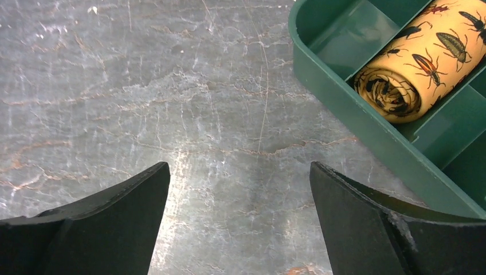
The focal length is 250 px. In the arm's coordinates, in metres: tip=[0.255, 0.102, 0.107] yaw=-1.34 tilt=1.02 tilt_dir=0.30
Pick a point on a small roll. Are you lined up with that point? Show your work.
Small roll: pixel (434, 51)
Where the gripper would land if it went straight down: (251, 167)
Gap right in the image ≈ 0.126 m
Gap up in the image ≈ 0.074 m
Image right, in the arm's axes = (cos(yaw), sin(yaw)) = (cos(-1.34), sin(-1.34)) = (0.229, -0.973)
Image up, in the arm's axes = (-sin(yaw), cos(yaw)) = (0.973, 0.229)
Move = gap right × image right + gap up × image up = 0.126 × (0.229, -0.973) + 0.074 × (0.973, 0.229) = (0.101, -0.106) m
Target = tip + move = (0.255, 0.102) + (0.101, -0.106) = (0.356, -0.004) m
Length of the move = √(0.101² + (-0.106)²) = 0.146 m
Lined up (within 0.02 m)? 0.146 ≥ 0.02, so no
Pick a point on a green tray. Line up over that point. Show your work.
Green tray: pixel (431, 149)
Where the gripper would land if it went straight down: (251, 167)
Gap right in the image ≈ 0.169 m
Gap up in the image ≈ 0.017 m
Image right, in the arm's axes = (cos(yaw), sin(yaw)) = (cos(-1.34), sin(-1.34)) = (0.229, -0.973)
Image up, in the arm's axes = (-sin(yaw), cos(yaw)) = (0.973, 0.229)
Move = gap right × image right + gap up × image up = 0.169 × (0.229, -0.973) + 0.017 × (0.973, 0.229) = (0.055, -0.161) m
Target = tip + move = (0.255, 0.102) + (0.055, -0.161) = (0.310, -0.059) m
Length of the move = √(0.055² + (-0.161)²) = 0.170 m
Lined up already (within 0.02 m)? 0.170 ≥ 0.02, so no
